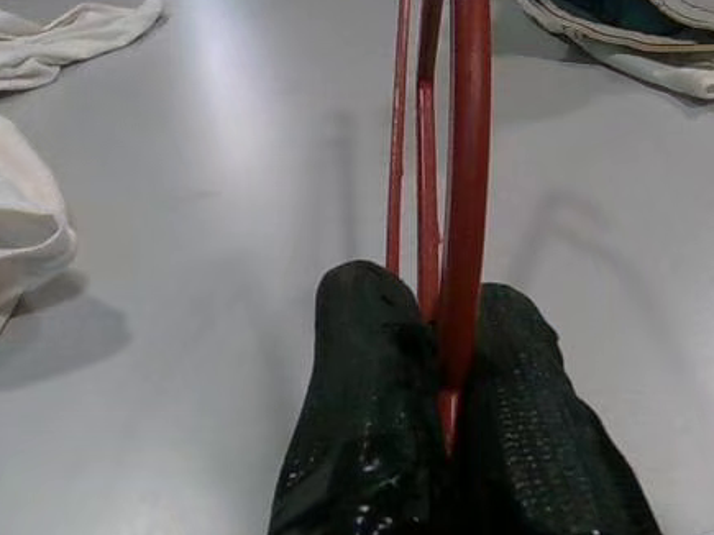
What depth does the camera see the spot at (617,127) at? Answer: 0.309 m or so.
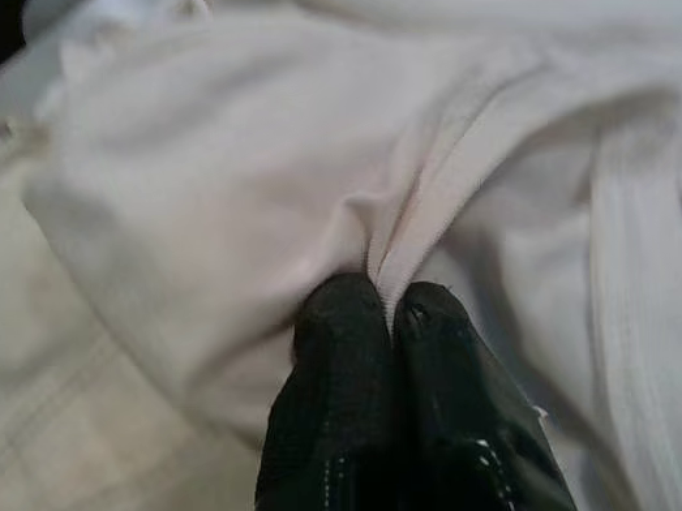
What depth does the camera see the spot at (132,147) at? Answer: 0.112 m or so.
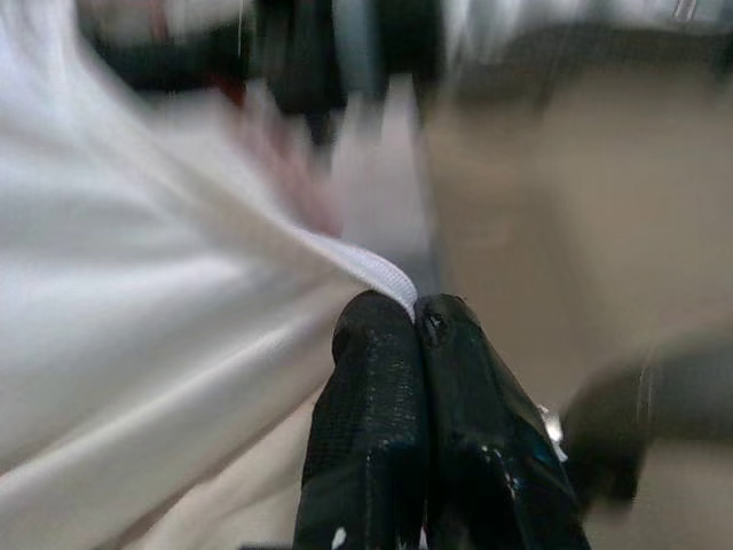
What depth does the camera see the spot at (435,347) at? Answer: 0.072 m or so.
